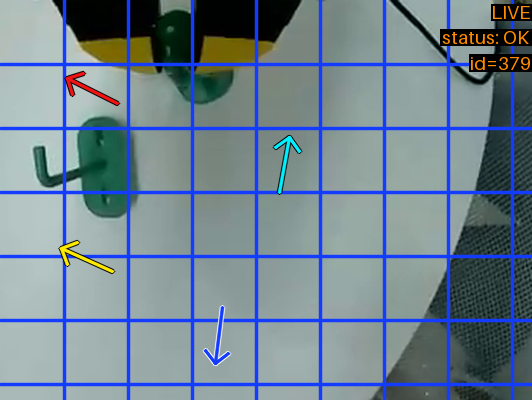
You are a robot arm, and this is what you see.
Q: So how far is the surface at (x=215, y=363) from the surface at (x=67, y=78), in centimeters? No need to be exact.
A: 17 centimeters
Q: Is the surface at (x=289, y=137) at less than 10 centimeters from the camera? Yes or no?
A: no
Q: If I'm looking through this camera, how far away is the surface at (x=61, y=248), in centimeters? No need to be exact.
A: 13 centimeters
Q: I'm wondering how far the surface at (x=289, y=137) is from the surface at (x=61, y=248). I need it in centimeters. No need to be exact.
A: 12 centimeters
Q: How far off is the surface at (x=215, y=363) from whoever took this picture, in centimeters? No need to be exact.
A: 17 centimeters
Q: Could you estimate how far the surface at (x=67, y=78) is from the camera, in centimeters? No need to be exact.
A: 11 centimeters
